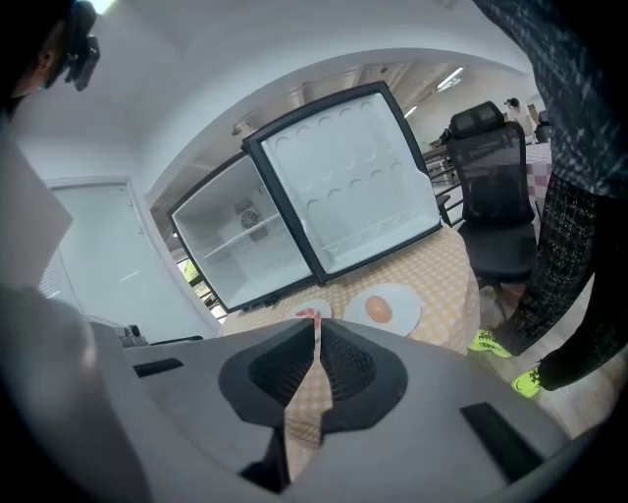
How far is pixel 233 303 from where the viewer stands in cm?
52.9

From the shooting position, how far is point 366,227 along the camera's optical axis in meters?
0.380

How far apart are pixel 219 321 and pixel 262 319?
157.6 cm

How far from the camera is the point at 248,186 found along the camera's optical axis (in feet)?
1.898

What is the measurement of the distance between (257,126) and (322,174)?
409.1 cm

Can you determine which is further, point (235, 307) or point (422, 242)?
point (235, 307)

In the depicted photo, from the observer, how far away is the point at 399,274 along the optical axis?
0.329 metres

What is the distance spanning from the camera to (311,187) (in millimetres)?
355

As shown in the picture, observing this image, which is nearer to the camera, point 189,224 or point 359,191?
point 359,191

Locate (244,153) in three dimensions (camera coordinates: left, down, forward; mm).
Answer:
(206, -273, 370)

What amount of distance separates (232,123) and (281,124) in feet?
4.804

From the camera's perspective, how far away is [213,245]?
1.885ft

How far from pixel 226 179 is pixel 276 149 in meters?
0.220

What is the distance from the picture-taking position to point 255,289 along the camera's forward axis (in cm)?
54.9

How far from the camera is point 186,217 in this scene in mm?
469

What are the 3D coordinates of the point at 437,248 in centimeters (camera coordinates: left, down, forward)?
(-32.3, 0.3, 32.8)

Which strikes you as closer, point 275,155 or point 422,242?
point 275,155
